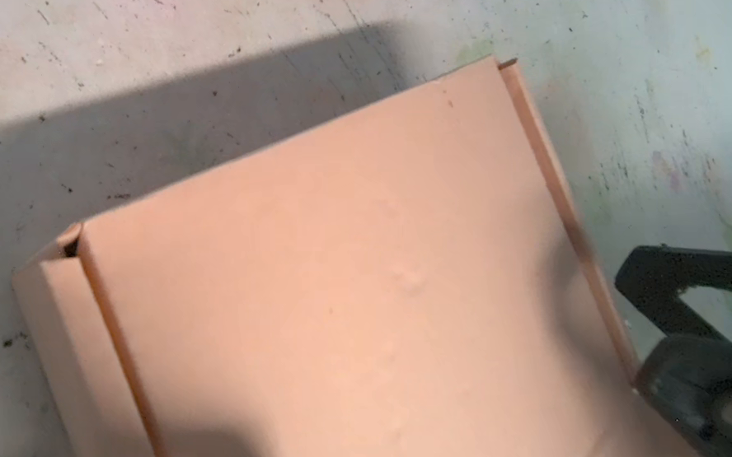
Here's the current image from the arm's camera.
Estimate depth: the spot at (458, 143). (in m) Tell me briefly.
From where the picture was taken, the spot at (458, 143) is about 0.17 m away.

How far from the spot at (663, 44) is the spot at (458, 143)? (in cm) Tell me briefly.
Taking depth into account, the spot at (458, 143) and the spot at (663, 44) are 30 cm apart.

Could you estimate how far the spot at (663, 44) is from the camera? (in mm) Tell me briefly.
From the lens, the spot at (663, 44) is about 414 mm away.

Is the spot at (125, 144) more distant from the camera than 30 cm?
No

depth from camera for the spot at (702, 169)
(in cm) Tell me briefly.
The spot at (702, 169) appears at a camera distance of 41 cm.

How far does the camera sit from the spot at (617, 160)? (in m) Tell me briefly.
Looking through the camera, the spot at (617, 160) is about 0.34 m away.

